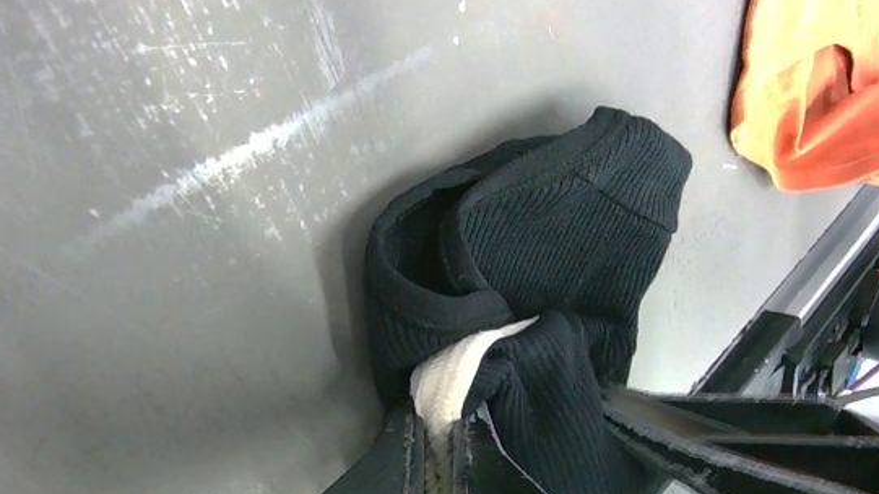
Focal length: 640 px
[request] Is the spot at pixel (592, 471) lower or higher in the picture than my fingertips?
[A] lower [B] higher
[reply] A
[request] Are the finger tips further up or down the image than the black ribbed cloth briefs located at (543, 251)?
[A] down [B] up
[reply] A
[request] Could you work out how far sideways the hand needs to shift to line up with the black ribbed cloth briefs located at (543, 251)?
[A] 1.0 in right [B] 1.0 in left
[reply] A
